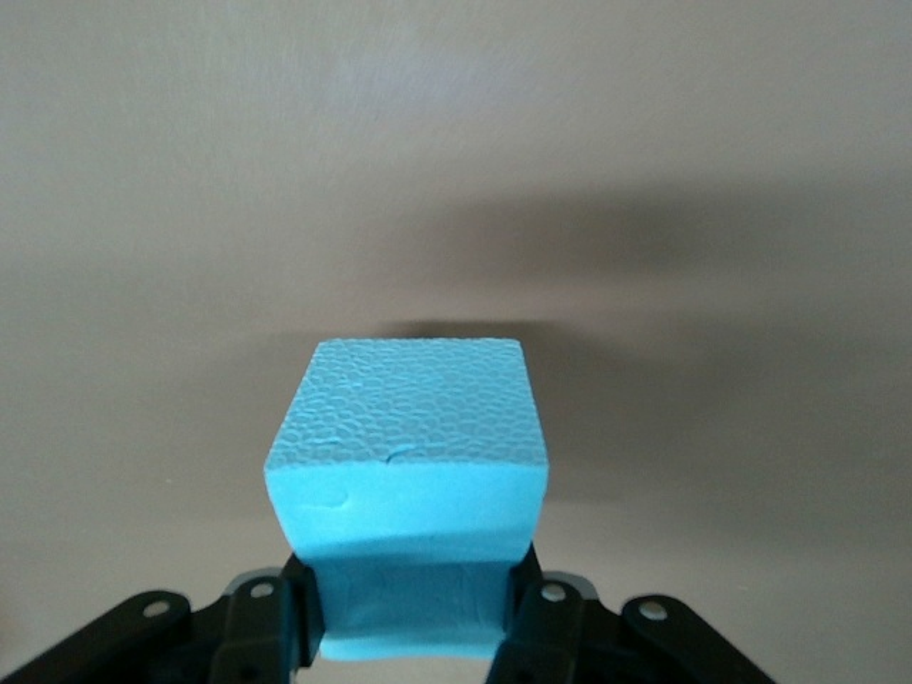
Before I do anything, I need to know how wide the block is. Answer: Roughly 5.7 centimetres.
